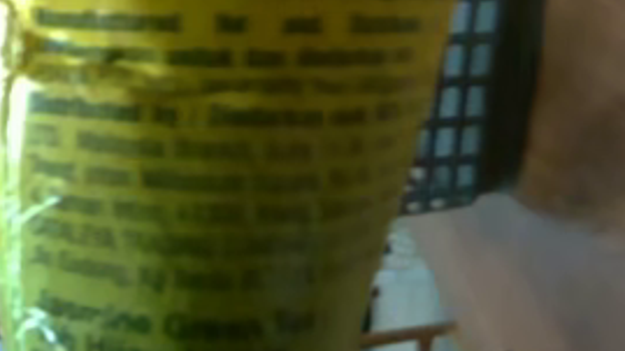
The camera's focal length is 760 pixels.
**Question:** As seen in the photo, which lies farther from the camera: the spot at pixel column 535, row 270 or the spot at pixel column 595, row 129?
[A] the spot at pixel column 595, row 129 [B] the spot at pixel column 535, row 270
**Answer:** B

**Question:** How much farther away does the spot at pixel column 435, row 191 sit than the spot at pixel column 605, row 77?
[A] 0.07 metres [B] 0.14 metres [C] 0.02 metres [D] 0.03 metres
**Answer:** B

**Question:** What's the depth to the spot at pixel column 526, row 287?
[A] 1.42 metres [B] 0.68 metres
**Answer:** B

**Question:** Estimate the distance between the camera and the spot at pixel column 577, row 326.
[A] 0.61 metres [B] 0.09 metres [C] 0.17 metres [D] 0.32 metres
**Answer:** A

